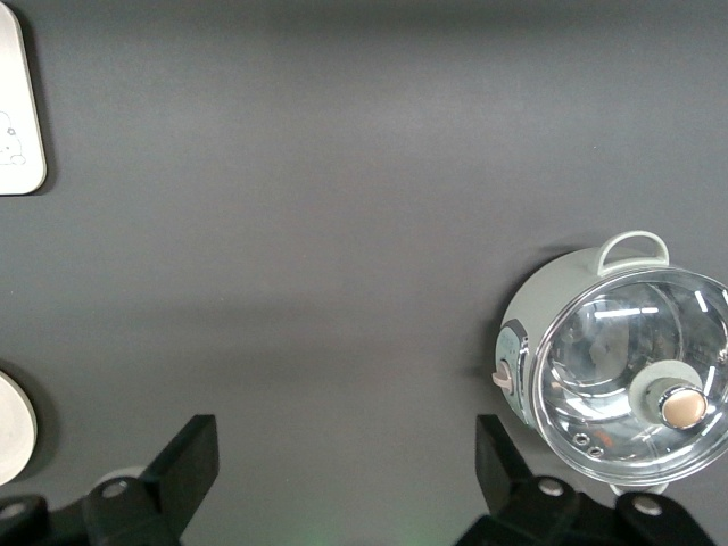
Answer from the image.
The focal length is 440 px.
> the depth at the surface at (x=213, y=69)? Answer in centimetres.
51.0 centimetres
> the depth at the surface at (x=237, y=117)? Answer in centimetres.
52.1 centimetres
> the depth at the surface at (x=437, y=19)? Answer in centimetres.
49.5 centimetres
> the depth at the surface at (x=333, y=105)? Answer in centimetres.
51.6 centimetres
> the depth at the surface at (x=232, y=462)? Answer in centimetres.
62.0 centimetres
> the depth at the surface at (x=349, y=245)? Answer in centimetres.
55.1 centimetres
